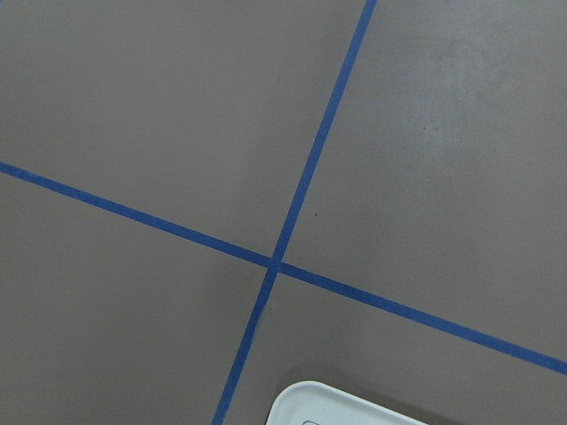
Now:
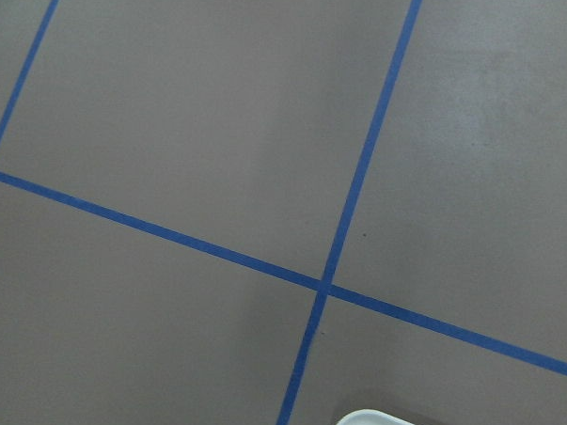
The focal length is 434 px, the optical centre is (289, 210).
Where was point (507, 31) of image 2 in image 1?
[463, 18]
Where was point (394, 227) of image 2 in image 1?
[345, 207]
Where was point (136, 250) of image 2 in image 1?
[91, 224]
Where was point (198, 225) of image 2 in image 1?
[154, 200]
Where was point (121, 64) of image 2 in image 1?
[81, 36]
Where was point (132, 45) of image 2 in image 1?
[92, 17]
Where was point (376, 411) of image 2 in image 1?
[318, 382]
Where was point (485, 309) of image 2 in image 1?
[427, 289]
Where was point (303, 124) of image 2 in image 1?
[260, 104]
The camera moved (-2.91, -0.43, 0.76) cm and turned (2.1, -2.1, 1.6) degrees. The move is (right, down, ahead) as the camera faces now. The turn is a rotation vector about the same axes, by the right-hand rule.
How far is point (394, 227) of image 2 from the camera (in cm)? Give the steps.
Same point in image 1: (345, 207)
Lens distortion: small
Without the rotation = (345, 207) rotated by (-2.1, 2.1, -1.6) degrees = (361, 221)
Shift in x = 361 - 394 = -33 px
Pixels from centre = 361 - 289 = 72 px
Depth = (focal length * move right - pixels from centre * move ahead) / shift = (434 * (-2.91) - 72 * 0.76) / (-33) = (-1262.94 - 54.72) / (-33) = -1317.66 / (-33) = 39.9 cm
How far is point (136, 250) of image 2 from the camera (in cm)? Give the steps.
Same point in image 1: (91, 224)
Lens distortion: small
Without the rotation = (91, 224) rotated by (-2.1, 2.1, -1.6) degrees = (110, 245)
Shift in x = 110 - 136 = -26 px
Pixels from centre = 110 - 289 = -179 px
Depth = (focal length * move right - pixels from centre * move ahead) / shift = (434 * (-2.91) - (-179) * 0.76) / (-26) = (-1262.94 - (-136.04)) / (-26) = -1126.9 / (-26) = 43.3 cm
